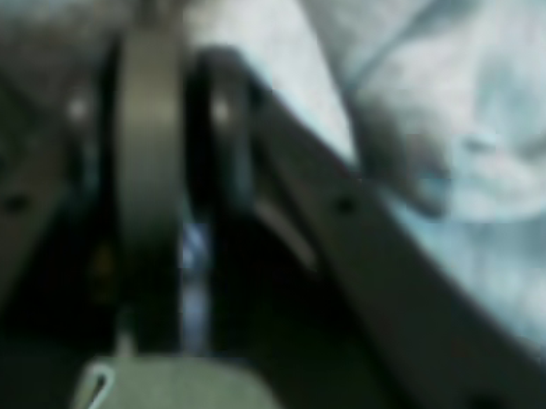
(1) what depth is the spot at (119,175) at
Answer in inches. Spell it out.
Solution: Four inches
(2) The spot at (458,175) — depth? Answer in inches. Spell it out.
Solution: Six inches
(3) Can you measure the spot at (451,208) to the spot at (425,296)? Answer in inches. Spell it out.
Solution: Three inches
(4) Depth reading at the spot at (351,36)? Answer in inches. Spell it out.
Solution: Six inches
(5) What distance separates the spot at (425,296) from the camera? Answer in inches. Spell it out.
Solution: Three inches
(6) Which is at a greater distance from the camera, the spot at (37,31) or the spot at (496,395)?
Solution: The spot at (37,31)
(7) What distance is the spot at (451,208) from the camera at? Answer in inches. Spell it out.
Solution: Six inches
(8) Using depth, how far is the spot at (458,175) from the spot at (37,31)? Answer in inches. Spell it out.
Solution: Three inches
